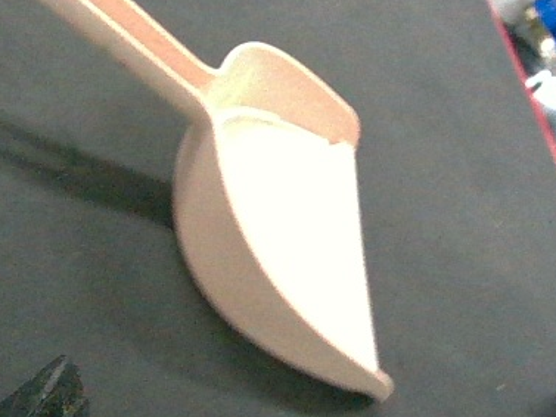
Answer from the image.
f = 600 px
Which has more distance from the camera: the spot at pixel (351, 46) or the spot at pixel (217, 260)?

spot at pixel (351, 46)

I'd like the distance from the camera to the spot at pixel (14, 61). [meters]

0.339

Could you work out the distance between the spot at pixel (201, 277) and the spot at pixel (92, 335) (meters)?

0.064

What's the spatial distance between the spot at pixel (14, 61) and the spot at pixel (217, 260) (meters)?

0.168

